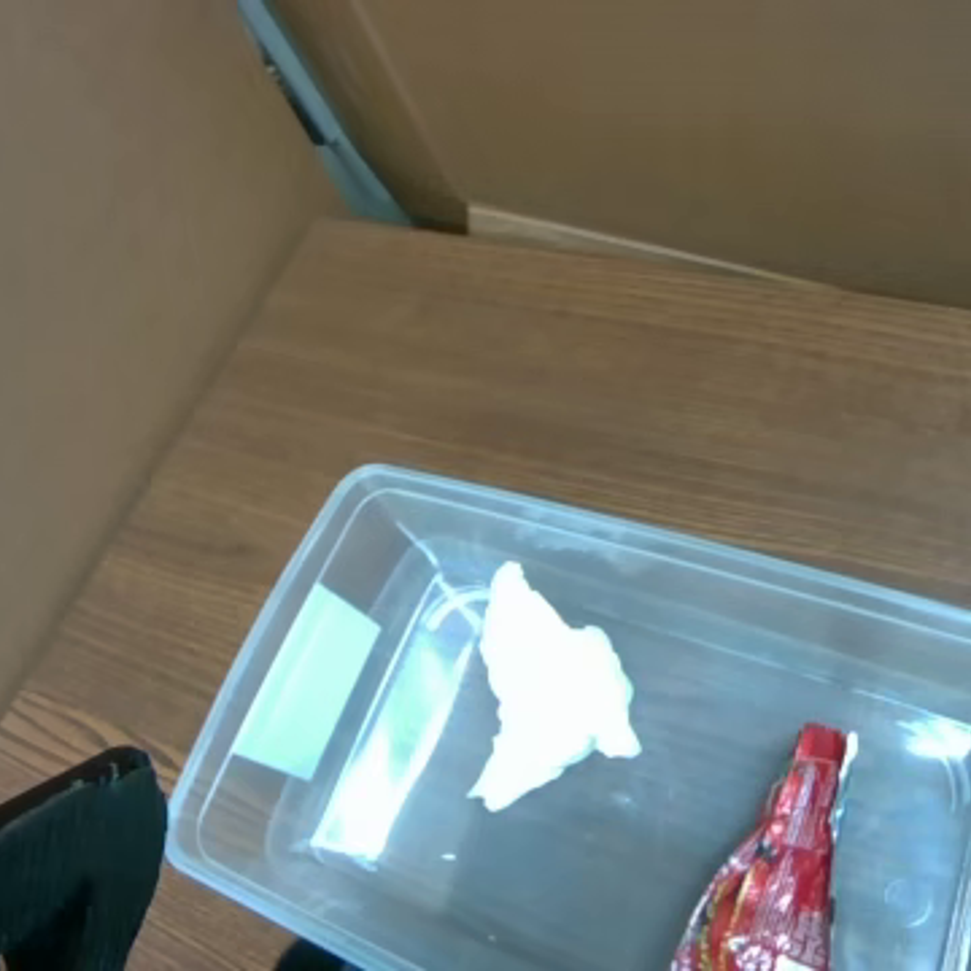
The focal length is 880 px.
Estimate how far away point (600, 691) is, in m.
0.395
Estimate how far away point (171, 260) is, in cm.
57.2
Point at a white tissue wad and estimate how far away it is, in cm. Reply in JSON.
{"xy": [556, 675], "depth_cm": 39.3}
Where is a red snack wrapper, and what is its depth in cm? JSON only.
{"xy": [764, 907], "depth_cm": 34.7}
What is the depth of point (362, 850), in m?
0.423
